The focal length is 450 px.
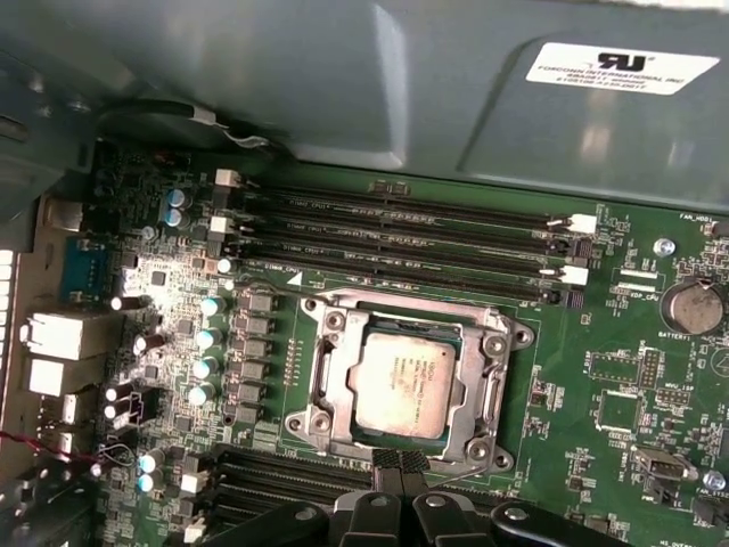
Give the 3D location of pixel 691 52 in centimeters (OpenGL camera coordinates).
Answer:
(5.7, 3.9, -7.7)

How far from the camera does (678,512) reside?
0.627ft

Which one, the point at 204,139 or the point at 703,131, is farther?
the point at 204,139

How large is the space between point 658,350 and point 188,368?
0.691 feet

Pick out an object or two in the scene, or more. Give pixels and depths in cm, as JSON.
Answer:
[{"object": "motherboard", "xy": [638, 439], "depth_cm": 19.2}, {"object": "cpu cover", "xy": [496, 376], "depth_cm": 19.2}]

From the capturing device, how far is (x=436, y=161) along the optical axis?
17.4 centimetres

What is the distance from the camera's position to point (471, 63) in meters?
0.092

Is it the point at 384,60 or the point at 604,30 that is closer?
the point at 604,30

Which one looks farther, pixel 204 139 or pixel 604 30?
pixel 204 139

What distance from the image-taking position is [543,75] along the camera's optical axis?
0.093 m

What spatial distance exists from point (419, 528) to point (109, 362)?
18.1cm

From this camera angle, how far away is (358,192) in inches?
7.92

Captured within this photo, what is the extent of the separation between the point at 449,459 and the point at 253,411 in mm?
89

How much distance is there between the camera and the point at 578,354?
0.636ft

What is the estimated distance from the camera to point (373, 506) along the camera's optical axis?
10.1cm

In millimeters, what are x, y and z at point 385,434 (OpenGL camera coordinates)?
(9, -69, -201)

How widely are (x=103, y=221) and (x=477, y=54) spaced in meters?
0.183

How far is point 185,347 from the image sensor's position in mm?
213
